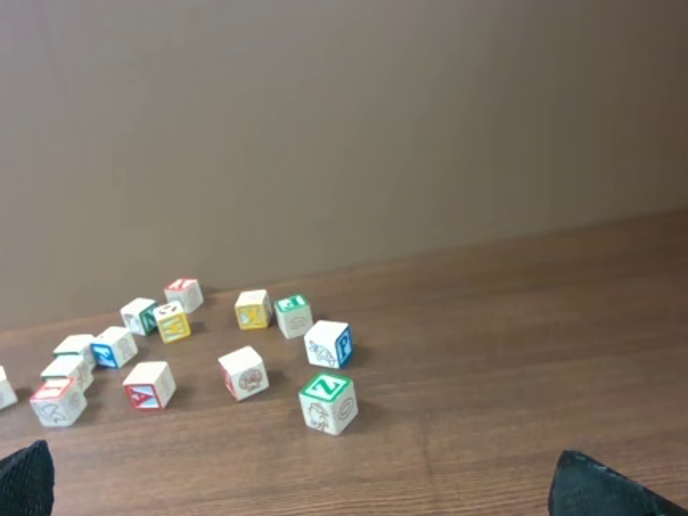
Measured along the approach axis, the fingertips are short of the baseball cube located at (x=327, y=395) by 0.232 metres.
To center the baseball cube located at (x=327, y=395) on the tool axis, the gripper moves 0.016 metres right and 0.154 metres down.
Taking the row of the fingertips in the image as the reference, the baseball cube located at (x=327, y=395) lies above it.
